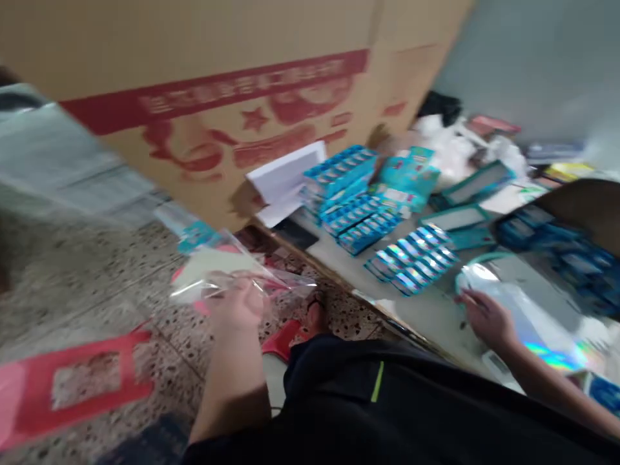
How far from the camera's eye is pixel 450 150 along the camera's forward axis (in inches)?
26.83

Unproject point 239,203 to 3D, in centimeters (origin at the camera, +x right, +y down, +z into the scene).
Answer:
(-19.5, -11.1, 62.6)

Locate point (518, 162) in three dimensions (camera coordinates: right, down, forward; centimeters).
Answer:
(90.4, -40.5, 75.9)

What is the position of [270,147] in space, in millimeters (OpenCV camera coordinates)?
(-91, -269, 510)

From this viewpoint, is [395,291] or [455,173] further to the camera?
[455,173]

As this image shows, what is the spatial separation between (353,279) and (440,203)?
519mm

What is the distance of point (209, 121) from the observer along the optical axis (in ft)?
1.268

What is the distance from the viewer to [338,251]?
66.3cm

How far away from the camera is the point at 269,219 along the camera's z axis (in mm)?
695

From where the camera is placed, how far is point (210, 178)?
0.506 m

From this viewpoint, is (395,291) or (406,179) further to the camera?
(406,179)

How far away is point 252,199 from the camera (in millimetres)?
635

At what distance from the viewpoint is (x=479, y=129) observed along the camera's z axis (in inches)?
33.29

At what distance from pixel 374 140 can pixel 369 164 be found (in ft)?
1.035

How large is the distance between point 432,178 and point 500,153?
1.349 feet

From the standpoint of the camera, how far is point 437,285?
623 millimetres

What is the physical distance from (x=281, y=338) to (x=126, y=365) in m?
0.938

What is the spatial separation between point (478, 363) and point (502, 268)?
34.3 cm

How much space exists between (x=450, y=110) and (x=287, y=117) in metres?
0.835

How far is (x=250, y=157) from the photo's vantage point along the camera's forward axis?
19.93 inches
